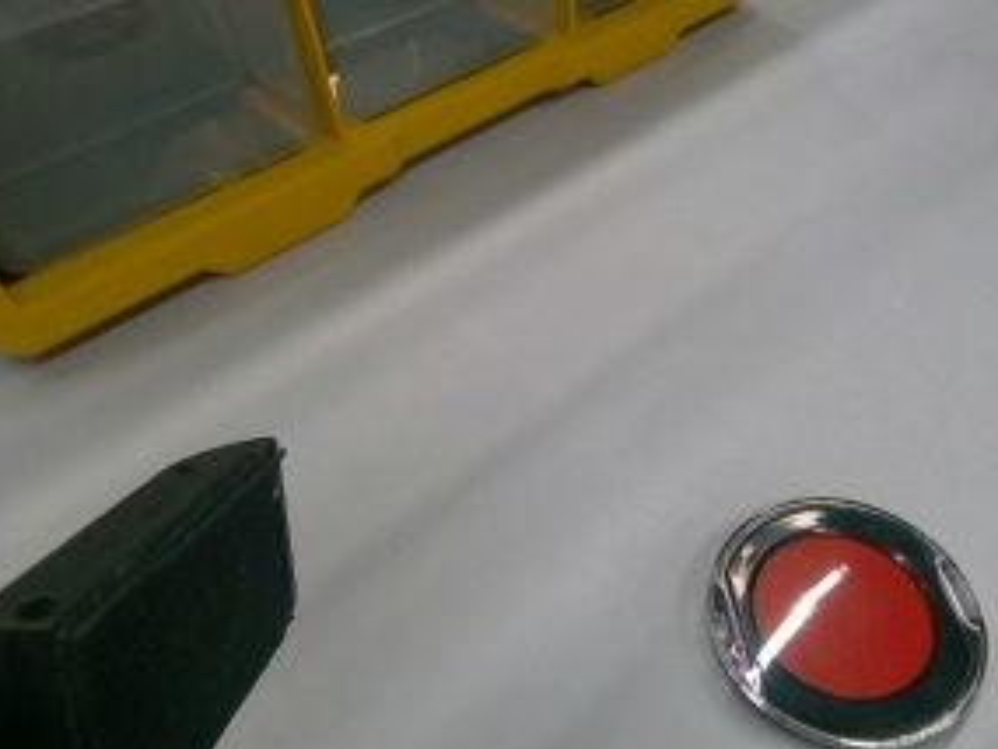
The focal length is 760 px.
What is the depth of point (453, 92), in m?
0.30
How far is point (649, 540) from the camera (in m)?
0.20
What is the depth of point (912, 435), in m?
0.22
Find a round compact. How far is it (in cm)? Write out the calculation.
Position in the image: (849, 624)
Edges: (712, 626), (982, 626)
Size in pixels = 982 − 712 = 270 px
Real size ≈ 6.2 cm
Depth = focal length × real size / size in pixels = 760 × 6.2 / 270 = 17.5 cm
